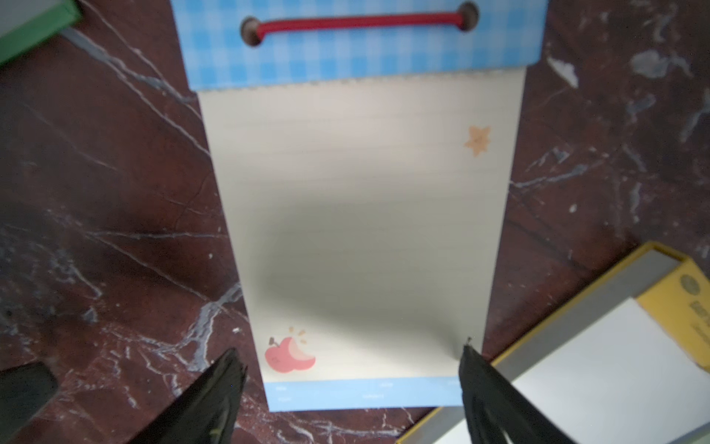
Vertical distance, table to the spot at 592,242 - 0 mm
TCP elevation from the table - 20 mm
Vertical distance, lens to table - 93 mm
